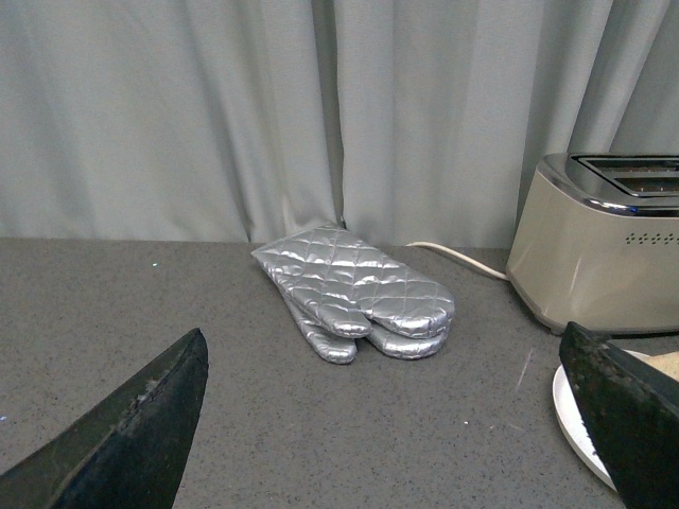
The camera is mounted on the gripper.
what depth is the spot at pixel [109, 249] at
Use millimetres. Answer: 659mm.
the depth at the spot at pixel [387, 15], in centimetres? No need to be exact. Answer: 50cm.
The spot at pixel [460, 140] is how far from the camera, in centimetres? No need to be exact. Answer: 59cm.
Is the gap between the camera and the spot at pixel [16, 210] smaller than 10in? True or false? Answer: False.
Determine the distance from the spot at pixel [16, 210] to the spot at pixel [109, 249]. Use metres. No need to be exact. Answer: 0.16m.
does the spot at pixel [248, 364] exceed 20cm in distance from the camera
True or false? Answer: True.
